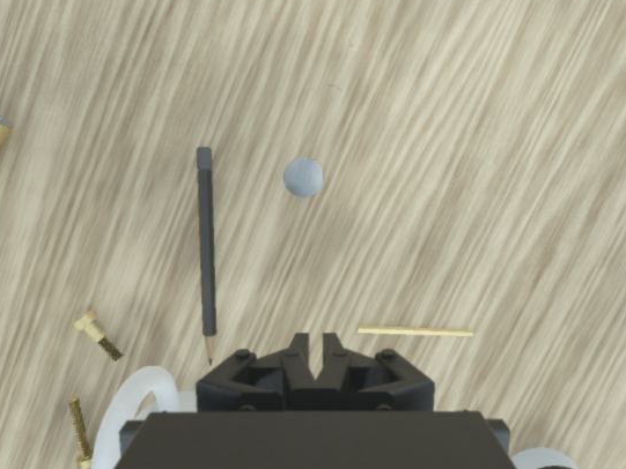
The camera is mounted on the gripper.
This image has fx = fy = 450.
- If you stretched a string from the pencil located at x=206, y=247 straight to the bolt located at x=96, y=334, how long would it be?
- 71 millimetres.
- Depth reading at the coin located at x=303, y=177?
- 224 millimetres.
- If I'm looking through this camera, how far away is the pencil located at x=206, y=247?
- 225 millimetres.
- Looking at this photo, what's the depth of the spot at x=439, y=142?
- 224 millimetres.
